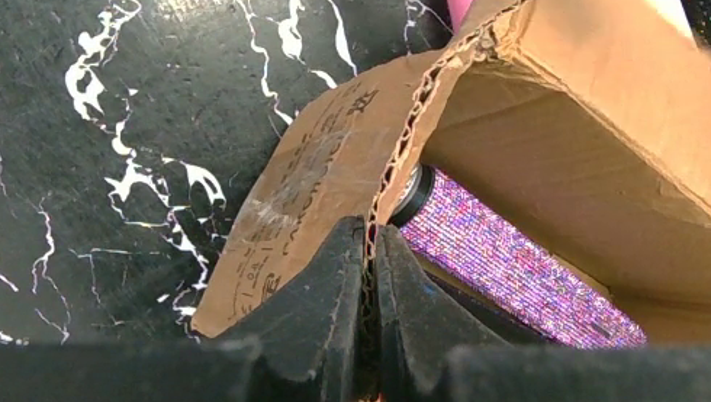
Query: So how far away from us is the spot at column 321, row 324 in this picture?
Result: 8.6 cm
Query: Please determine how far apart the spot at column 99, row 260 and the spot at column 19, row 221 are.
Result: 4.2 cm
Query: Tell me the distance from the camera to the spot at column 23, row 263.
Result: 31.9 cm
